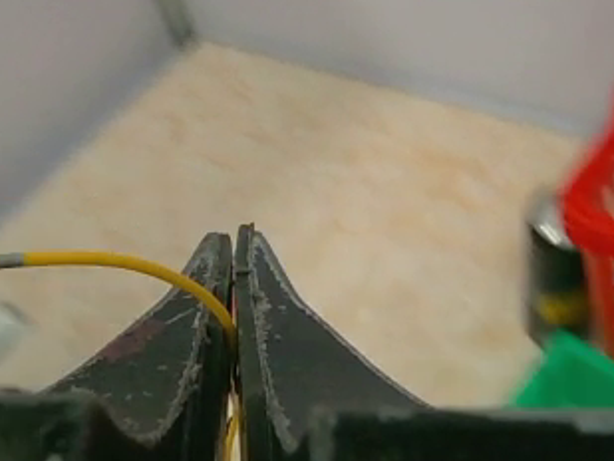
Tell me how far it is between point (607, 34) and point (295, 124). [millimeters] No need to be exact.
A string stretched from point (607, 34) to point (295, 124) would measure 356 mm.

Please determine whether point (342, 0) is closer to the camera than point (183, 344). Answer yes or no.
No.

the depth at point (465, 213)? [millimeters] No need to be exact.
From the viewpoint of this photo, point (465, 213) is 783 mm away.

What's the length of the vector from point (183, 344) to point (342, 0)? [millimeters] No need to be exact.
The straight-line distance between point (183, 344) and point (342, 0) is 846 mm.

